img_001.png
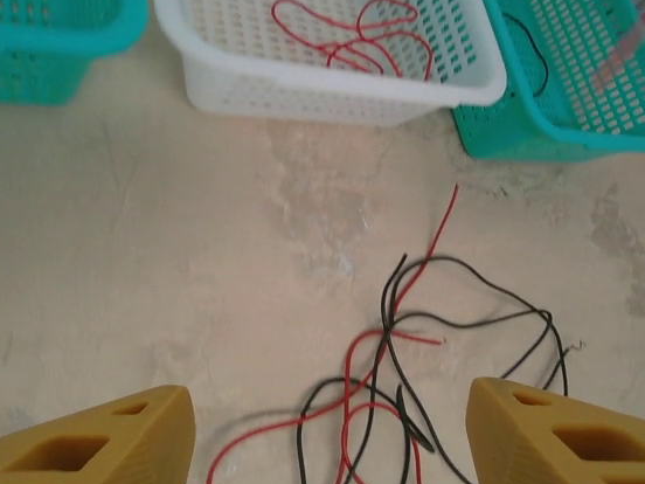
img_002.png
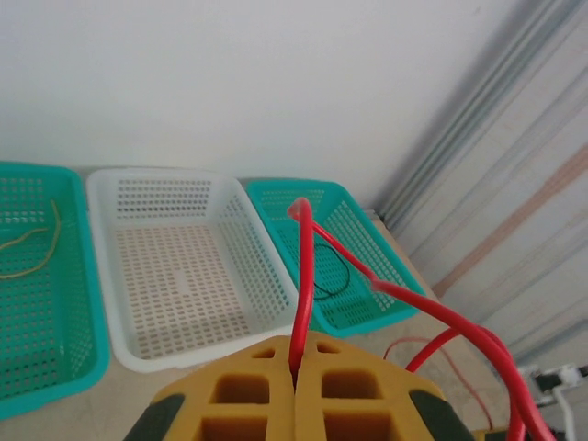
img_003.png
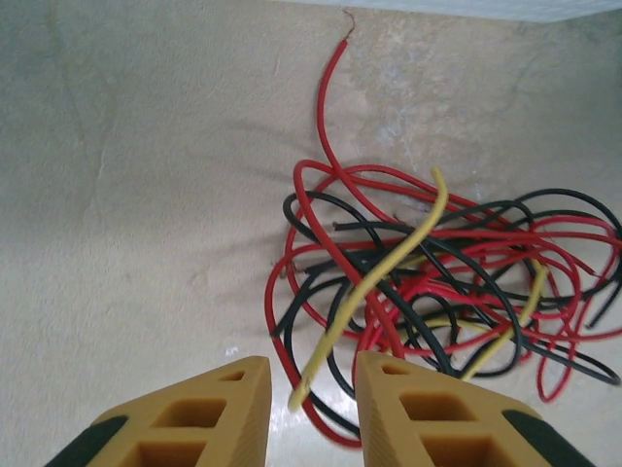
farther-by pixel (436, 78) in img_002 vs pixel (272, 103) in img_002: 12.7 centimetres
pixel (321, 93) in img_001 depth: 31.1 centimetres
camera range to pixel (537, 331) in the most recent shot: 21.9 centimetres
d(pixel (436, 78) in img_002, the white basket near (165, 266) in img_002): 71.5 centimetres
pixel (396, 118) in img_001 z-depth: 39.5 centimetres
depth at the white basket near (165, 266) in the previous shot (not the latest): 61.3 centimetres
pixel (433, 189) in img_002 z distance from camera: 95.0 centimetres
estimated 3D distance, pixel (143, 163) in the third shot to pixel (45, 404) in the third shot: 10.2 centimetres
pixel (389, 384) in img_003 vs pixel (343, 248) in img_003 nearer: Pixel (389, 384) in img_003
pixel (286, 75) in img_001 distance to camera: 26.2 centimetres
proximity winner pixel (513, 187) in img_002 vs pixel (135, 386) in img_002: Pixel (135, 386) in img_002
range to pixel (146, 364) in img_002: 39.6 centimetres
